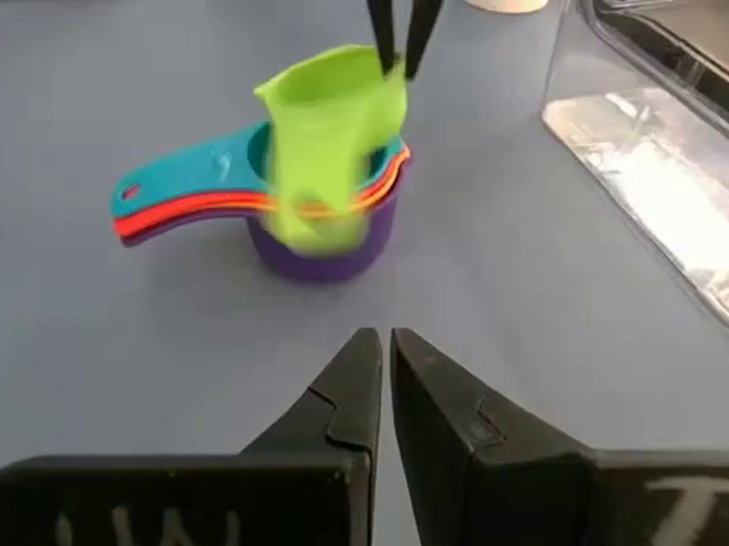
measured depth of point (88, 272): 26.8 cm
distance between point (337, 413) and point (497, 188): 28.7 cm
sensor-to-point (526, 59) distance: 44.6 cm
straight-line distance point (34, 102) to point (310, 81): 27.0 cm
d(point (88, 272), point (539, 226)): 26.6 cm
